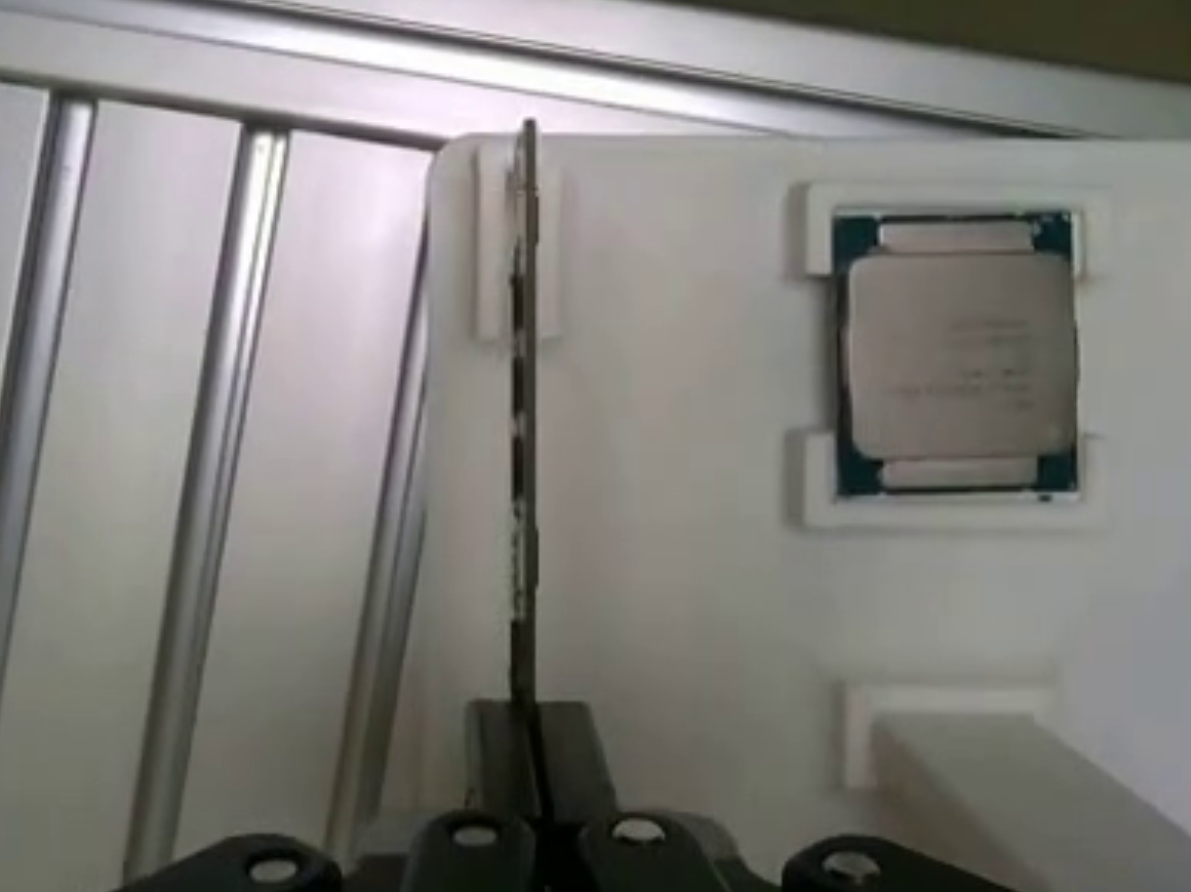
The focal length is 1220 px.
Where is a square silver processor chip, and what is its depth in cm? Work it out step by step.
Pixel: (958, 361)
Endpoints: (960, 247), (960, 487)
Span in the image = 487 - 247 = 240 px
True span ≈ 4.5 cm
Distance from the camera = focal length · true span / span in the image = 1220 · 4.5 / 240 = 22.9 cm
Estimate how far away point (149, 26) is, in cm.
25.0
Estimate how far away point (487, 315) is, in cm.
22.6
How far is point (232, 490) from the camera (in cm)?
24.6
